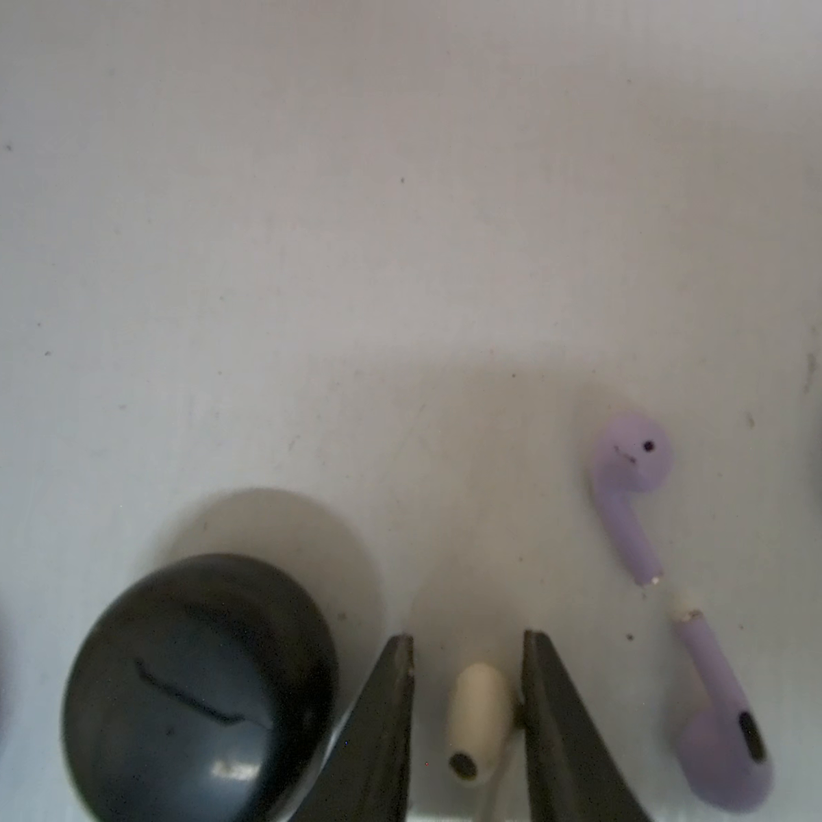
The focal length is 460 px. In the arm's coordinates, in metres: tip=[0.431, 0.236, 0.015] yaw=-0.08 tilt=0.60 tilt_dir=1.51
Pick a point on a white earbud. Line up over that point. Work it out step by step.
White earbud: at (479, 711)
Where the gripper would land: (463, 653)
Error right in the picture ≈ 0.003 m
Error up in the picture ≈ -0.009 m
Picture right, in the arm's axes = (cos(yaw), sin(yaw)) = (cos(-0.08), sin(-0.08)) = (0.997, -0.080)
Picture up, in the arm's axes = (-sin(yaw), cos(yaw)) = (0.080, 0.997)
Move = error right × picture right + error up × picture up = 0.003 × (0.997, -0.080) + (-0.009) × (0.080, 0.997) = (0.002, -0.009) m
Goal = tip + move = (0.431, 0.236) + (0.002, -0.009) = (0.433, 0.227) m
Length of the move = √(0.002² + (-0.009)²) = 0.009 m
Lined up to begin with (within 0.02 m)? 0.009 < 0.02, so yes
